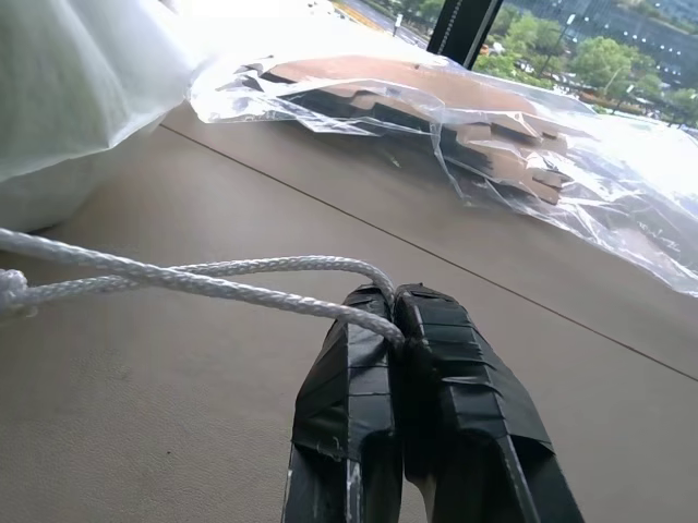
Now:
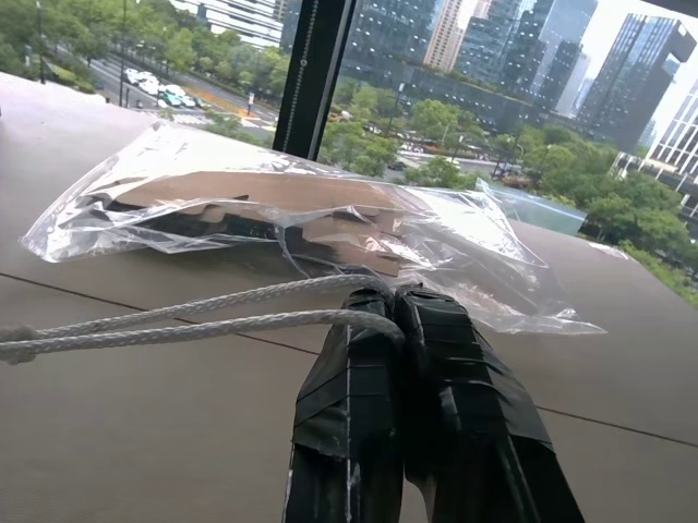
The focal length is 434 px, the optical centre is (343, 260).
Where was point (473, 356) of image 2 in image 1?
on the gripper
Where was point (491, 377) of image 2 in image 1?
on the gripper
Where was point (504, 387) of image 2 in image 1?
on the gripper
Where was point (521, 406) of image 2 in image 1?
on the gripper
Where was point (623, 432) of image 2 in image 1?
out of view
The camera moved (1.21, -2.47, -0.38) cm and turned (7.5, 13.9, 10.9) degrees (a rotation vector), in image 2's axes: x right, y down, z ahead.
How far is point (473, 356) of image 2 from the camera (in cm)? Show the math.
In image 1: it moves with the camera, so can't triangulate
Estimated depth ≈ 6.7 cm
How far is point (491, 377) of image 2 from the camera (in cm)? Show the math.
In image 1: it moves with the camera, so can't triangulate
Estimated depth ≈ 6.4 cm
